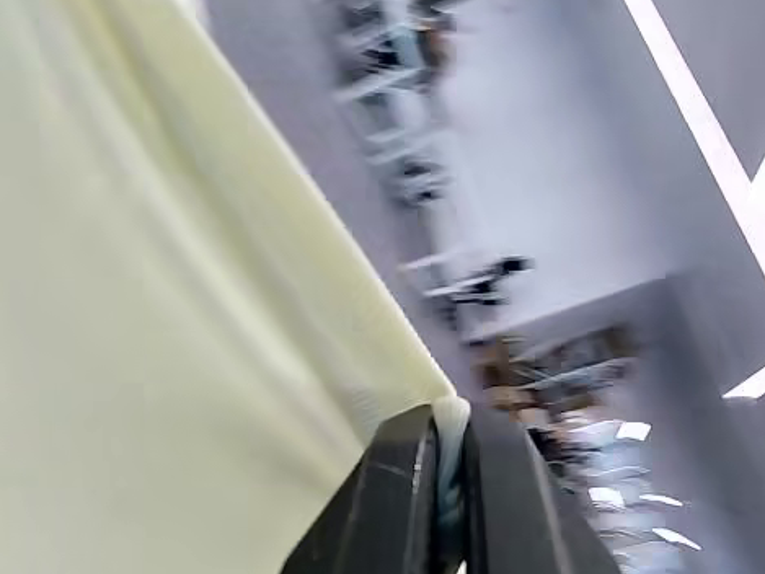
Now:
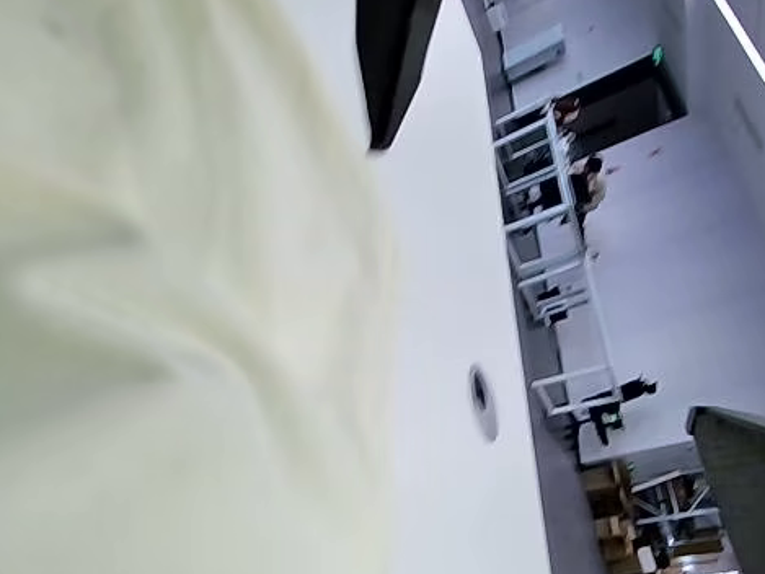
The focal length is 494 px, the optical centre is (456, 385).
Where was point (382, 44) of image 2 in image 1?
out of view
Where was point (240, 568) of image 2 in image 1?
out of view
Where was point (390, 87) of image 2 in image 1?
out of view
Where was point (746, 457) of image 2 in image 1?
on the gripper
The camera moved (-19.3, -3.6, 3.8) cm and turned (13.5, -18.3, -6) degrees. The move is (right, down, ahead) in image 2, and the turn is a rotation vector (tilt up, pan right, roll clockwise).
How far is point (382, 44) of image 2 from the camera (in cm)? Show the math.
Match in image 1: out of view, so can't triangulate
Estimated depth ~ 14.1 cm
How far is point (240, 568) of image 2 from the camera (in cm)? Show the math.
Match in image 1: out of view, so can't triangulate
Estimated depth ~ 12.3 cm
